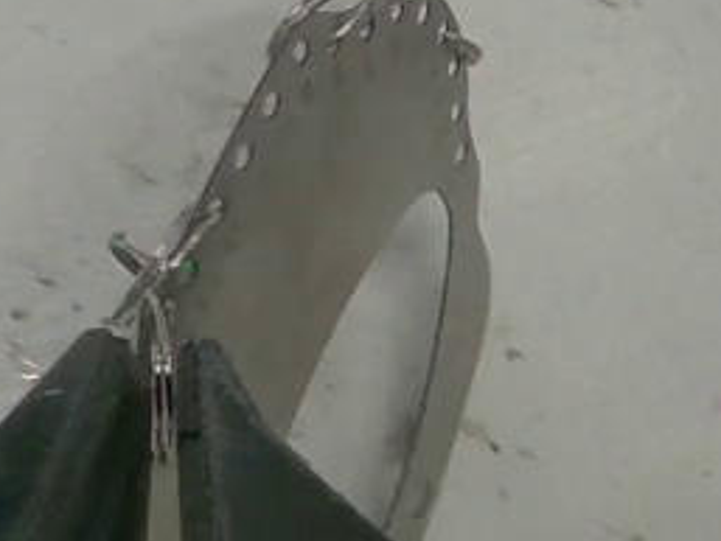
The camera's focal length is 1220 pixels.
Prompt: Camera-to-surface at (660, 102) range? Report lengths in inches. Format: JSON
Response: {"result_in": 12.5}

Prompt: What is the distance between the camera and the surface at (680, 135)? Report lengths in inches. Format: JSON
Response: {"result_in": 12.5}

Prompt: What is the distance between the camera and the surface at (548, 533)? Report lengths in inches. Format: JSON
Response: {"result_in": 11.2}

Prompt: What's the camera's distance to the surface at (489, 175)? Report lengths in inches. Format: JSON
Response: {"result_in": 11.7}

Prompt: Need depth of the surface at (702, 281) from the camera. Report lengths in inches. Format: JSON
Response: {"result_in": 12.2}

